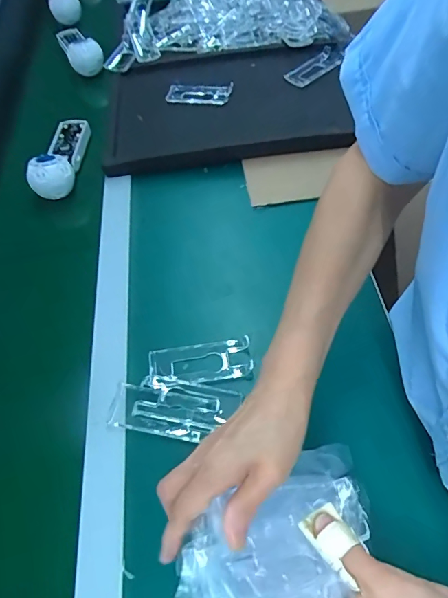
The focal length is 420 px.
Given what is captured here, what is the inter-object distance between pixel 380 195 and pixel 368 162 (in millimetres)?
28

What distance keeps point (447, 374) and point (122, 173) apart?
20.82 inches

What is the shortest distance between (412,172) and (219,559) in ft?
0.942

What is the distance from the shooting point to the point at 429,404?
34.4 centimetres

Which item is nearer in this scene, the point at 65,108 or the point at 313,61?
the point at 313,61

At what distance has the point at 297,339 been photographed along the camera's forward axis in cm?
30.2

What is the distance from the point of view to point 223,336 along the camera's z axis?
18.35 inches

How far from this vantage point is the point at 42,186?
0.610m

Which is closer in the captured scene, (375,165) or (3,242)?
(375,165)

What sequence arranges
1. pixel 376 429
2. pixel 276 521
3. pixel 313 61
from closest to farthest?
pixel 276 521 → pixel 376 429 → pixel 313 61

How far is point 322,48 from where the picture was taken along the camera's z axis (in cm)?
74.1

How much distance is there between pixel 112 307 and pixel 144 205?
0.502 ft

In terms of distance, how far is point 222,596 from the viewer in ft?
0.797

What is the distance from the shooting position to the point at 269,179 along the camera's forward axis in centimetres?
60.1

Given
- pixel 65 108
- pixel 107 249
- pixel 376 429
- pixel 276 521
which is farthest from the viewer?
pixel 65 108

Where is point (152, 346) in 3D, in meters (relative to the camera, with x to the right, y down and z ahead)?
(-0.080, 0.053, 0.461)

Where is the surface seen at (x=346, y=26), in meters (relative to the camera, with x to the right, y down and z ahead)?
(0.231, -0.512, 0.780)

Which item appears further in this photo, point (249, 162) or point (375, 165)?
point (249, 162)

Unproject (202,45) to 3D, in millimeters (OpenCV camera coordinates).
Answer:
(-42, -487, 796)

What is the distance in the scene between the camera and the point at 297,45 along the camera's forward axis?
2.438 ft

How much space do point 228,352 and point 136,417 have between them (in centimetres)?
11.8

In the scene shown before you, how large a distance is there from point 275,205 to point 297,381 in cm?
34.2

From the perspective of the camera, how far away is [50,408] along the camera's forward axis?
0.790m
